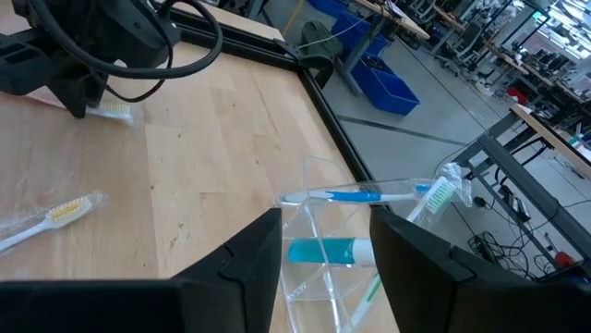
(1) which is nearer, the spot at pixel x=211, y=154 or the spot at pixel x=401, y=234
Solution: spot at pixel x=401, y=234
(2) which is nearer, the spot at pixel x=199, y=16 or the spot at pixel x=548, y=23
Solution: spot at pixel x=199, y=16
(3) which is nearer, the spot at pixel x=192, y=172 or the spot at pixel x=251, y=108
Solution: spot at pixel x=192, y=172
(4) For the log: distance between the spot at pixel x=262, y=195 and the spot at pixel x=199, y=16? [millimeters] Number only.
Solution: 389
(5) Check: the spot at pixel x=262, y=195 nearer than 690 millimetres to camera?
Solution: yes
